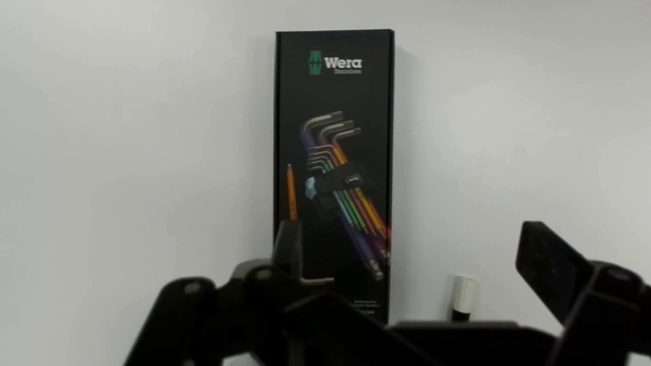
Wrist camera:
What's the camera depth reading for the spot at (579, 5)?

34.0 centimeters.

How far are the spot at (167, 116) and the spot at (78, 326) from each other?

21.6 centimeters.

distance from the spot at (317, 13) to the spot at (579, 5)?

22.4 centimeters.

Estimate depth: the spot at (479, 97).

35.0 centimeters.

